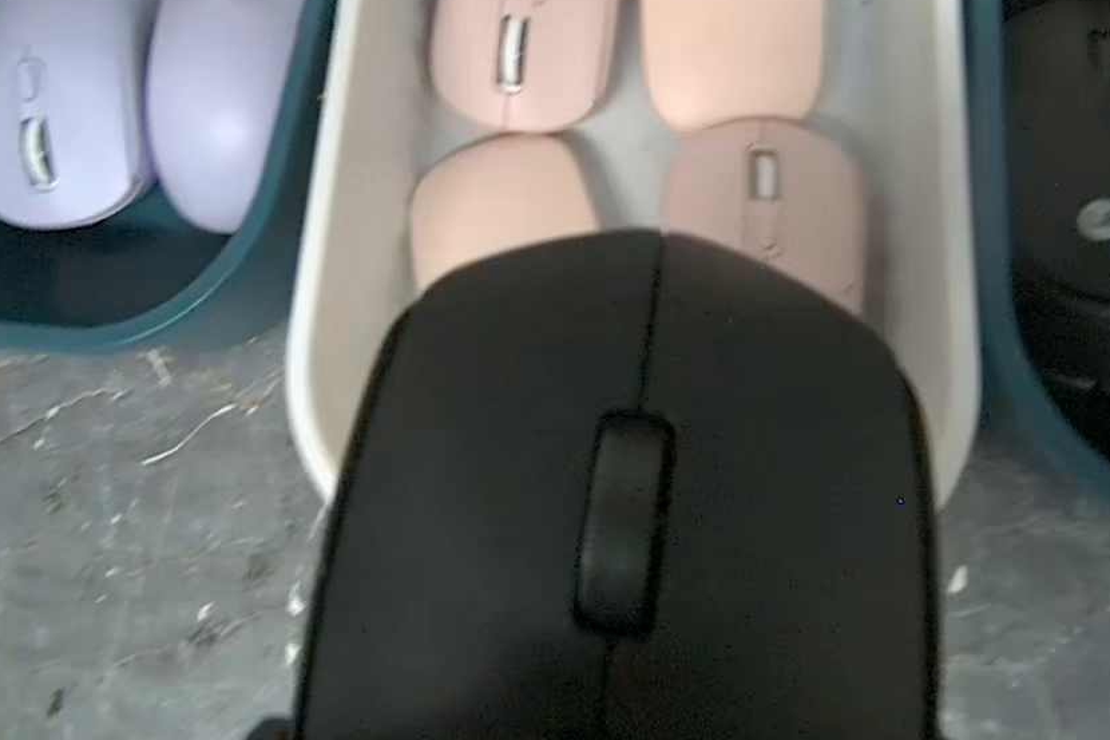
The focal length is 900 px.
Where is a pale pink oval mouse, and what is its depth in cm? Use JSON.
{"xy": [528, 4], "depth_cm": 26.9}
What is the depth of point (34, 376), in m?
0.29
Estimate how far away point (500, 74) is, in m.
0.27
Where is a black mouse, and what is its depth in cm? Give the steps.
Pixel: (617, 719)
Edge pixels: (311, 634), (934, 660)
Size in the image = √((934 - 311)² + (660 - 634)²) = 624 px
True size ≈ 5.1 cm
Depth = focal length · true size / size in the image = 900 · 5.1 / 624 = 7.4 cm
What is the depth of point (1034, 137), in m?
0.22
